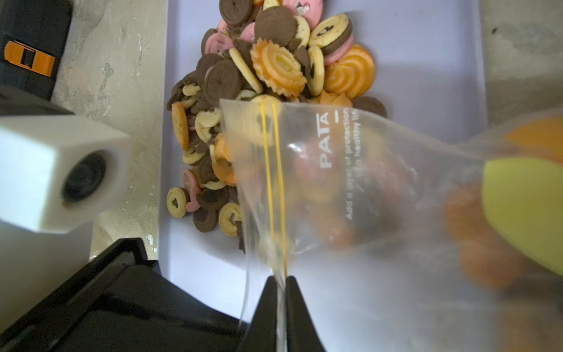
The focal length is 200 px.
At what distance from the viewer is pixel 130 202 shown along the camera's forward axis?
0.262 metres

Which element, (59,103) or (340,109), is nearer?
(340,109)

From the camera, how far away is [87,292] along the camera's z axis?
91mm

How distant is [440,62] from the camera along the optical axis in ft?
0.417

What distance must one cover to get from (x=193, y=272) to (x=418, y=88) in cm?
24.5

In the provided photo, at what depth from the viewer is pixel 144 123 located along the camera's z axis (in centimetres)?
25.9

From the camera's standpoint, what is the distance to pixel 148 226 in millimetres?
244

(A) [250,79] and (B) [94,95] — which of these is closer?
(A) [250,79]

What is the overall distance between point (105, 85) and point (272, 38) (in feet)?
1.035

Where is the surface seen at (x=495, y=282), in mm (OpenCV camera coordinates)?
(117, 55, 107)

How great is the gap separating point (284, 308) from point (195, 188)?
0.465 ft

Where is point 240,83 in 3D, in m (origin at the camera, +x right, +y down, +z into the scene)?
(-0.027, -0.057, 0.130)

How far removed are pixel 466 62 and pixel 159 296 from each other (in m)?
0.210

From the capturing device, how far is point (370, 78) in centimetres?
13.9

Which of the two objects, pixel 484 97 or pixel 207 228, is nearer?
pixel 484 97

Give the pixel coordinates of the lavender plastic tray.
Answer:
(427, 61)

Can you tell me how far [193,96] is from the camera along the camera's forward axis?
0.182 meters

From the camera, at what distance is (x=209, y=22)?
21.6cm

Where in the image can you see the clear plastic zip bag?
(350, 182)
